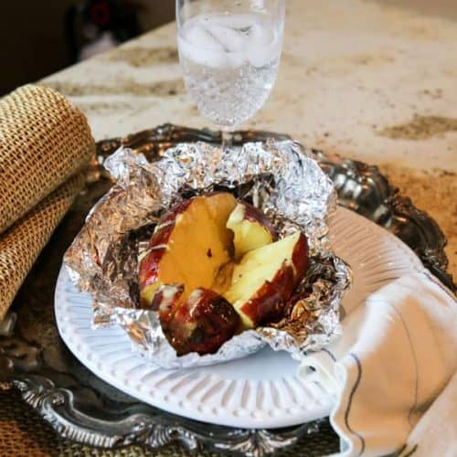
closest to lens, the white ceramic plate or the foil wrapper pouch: the white ceramic plate
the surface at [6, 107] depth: 91 centimetres
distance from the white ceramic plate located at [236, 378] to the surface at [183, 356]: 4 centimetres
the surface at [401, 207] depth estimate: 95 centimetres
